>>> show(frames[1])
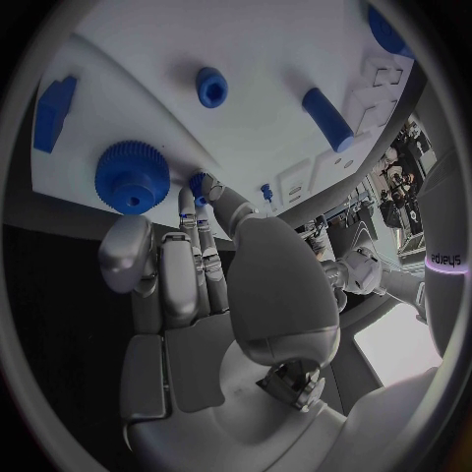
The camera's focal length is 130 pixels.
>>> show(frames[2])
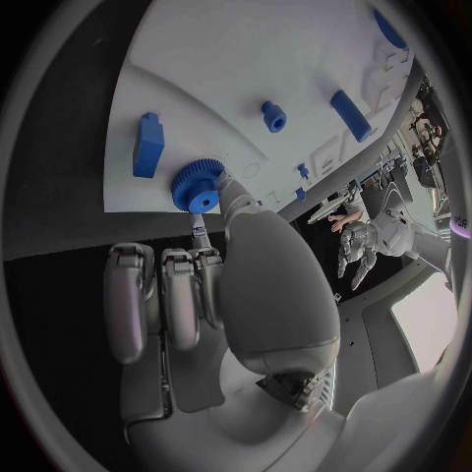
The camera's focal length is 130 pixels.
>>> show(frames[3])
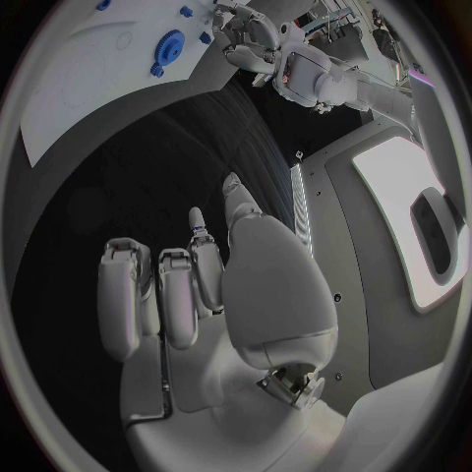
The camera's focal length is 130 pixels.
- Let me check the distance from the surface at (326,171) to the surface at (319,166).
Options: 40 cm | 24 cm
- 24 cm
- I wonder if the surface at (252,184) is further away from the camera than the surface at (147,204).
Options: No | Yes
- Yes
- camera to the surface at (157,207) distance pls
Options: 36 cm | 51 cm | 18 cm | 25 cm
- 51 cm
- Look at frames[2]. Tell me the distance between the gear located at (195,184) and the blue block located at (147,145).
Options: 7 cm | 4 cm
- 7 cm
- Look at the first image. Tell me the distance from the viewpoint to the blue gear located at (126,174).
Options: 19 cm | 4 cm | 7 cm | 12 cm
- 7 cm
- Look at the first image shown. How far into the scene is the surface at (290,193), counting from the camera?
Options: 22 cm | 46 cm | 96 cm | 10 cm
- 22 cm
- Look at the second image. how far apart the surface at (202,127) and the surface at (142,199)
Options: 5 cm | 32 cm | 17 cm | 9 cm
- 9 cm
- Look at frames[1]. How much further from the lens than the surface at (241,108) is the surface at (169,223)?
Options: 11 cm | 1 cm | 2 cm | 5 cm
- 11 cm
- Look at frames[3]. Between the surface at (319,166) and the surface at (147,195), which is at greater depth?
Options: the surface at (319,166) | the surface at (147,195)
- the surface at (319,166)
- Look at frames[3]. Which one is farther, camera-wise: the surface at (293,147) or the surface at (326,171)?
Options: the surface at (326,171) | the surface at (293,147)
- the surface at (293,147)
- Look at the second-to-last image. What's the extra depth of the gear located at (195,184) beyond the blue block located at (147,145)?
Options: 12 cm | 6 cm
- 6 cm
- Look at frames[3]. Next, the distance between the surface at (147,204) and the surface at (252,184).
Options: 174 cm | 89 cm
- 89 cm
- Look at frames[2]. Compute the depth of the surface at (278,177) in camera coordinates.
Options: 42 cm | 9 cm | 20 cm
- 20 cm
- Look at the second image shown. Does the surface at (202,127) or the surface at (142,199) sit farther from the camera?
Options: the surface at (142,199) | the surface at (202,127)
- the surface at (142,199)
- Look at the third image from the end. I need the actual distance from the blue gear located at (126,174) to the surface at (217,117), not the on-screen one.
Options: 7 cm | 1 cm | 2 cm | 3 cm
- 7 cm
